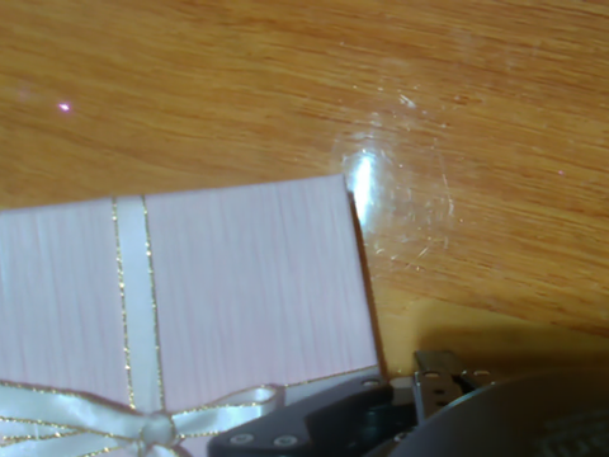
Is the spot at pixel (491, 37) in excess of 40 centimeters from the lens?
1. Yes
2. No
2.
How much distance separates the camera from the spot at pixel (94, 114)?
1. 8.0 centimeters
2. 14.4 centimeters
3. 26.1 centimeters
3.
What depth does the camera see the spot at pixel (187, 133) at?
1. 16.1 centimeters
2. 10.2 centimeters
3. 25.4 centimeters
3.
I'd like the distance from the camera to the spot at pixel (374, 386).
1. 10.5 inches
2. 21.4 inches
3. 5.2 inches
3.
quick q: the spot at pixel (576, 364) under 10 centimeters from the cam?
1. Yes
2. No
2.
